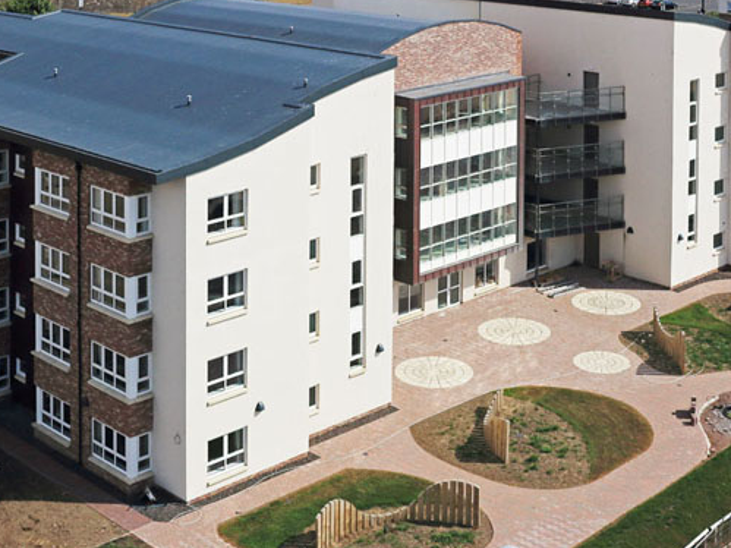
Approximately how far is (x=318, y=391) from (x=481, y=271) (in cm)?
1380

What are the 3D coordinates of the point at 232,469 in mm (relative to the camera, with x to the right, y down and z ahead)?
(-3553, 5210, 34533)

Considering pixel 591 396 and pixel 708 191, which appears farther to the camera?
pixel 708 191

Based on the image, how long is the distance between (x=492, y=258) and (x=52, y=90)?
57.1 ft

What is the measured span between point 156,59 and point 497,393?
14789 mm

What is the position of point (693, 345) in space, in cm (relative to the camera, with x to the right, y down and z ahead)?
(1140, 247, 4524)

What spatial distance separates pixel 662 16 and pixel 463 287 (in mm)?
12690

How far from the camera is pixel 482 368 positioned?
43.1 m

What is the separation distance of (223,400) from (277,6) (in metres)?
20.3

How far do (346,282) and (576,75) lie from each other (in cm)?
1814

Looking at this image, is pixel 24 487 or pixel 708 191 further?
pixel 708 191

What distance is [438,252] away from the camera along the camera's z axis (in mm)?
45417

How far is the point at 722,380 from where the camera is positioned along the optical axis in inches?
1676

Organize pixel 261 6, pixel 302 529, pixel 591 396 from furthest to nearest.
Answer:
1. pixel 261 6
2. pixel 591 396
3. pixel 302 529

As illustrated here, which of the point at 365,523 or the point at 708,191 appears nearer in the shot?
the point at 365,523

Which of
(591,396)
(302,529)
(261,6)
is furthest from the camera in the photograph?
(261,6)

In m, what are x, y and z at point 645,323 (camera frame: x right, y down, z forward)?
(10.16, 1.78, 47.24)

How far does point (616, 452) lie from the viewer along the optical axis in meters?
37.5

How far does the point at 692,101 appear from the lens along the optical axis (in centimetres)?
5005

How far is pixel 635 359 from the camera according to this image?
144 feet

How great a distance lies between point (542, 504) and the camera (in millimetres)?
34307

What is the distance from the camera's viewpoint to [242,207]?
1317 inches

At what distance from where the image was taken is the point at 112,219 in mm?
33378
